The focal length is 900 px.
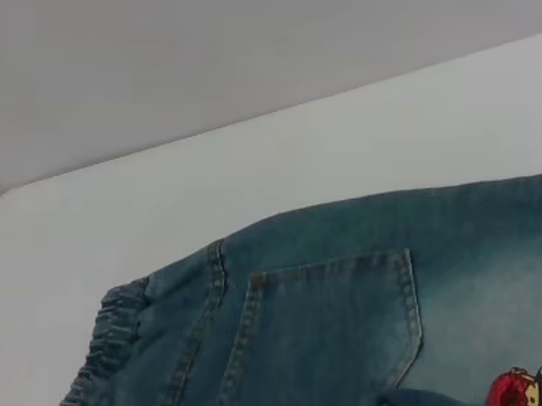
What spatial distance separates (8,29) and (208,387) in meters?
0.325

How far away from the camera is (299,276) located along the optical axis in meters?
0.529

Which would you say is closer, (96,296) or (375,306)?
(375,306)

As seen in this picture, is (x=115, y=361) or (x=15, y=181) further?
(x=15, y=181)

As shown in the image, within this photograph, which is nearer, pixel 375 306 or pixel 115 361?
pixel 375 306

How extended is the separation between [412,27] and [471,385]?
0.257 meters

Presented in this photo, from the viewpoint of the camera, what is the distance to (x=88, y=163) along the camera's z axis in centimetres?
84.1

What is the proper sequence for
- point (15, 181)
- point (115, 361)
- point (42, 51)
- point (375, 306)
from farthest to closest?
point (15, 181)
point (42, 51)
point (115, 361)
point (375, 306)

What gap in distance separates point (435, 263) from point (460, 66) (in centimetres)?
17.5

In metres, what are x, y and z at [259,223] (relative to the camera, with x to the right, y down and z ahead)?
(-0.008, 0.013, 0.579)

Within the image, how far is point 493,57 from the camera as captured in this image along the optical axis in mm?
571

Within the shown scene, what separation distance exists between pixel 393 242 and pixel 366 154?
111mm

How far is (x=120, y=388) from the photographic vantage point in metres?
0.562

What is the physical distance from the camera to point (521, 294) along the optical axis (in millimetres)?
422

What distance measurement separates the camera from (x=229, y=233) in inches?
25.23

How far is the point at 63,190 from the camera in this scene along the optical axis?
87.4 cm

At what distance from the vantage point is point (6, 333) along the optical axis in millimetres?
760

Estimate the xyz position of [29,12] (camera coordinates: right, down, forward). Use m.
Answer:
(-0.172, -0.136, 0.659)

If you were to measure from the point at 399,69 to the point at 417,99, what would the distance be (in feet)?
0.103

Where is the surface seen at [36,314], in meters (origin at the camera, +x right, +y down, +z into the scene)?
(-0.187, 0.089, 0.748)

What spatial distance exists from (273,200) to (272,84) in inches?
3.64

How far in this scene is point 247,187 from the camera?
2.182ft

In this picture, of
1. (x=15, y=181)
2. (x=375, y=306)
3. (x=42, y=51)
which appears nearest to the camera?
(x=375, y=306)
